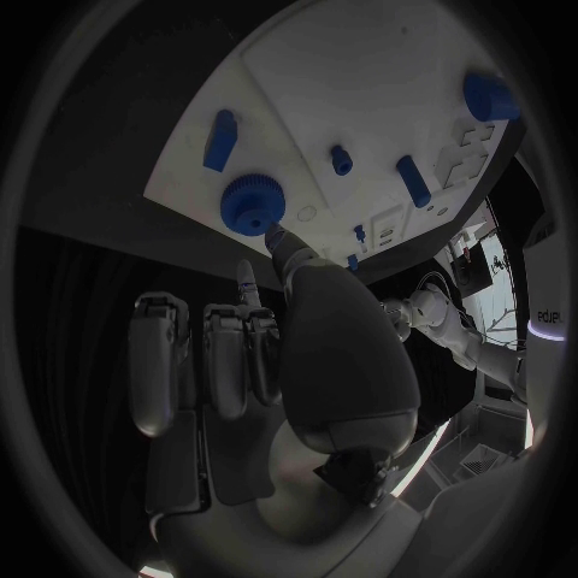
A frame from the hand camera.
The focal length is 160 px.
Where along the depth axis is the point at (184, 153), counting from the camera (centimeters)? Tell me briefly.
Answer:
About 8.5 centimetres from the camera.
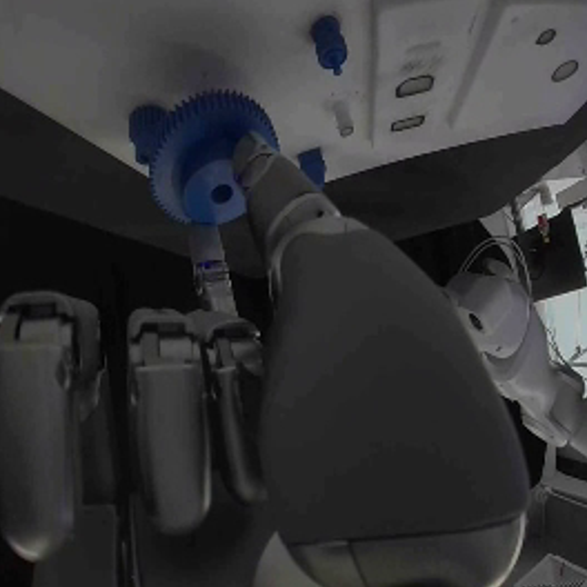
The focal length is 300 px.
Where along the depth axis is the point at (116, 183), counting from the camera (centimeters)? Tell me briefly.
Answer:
About 19.4 centimetres from the camera.
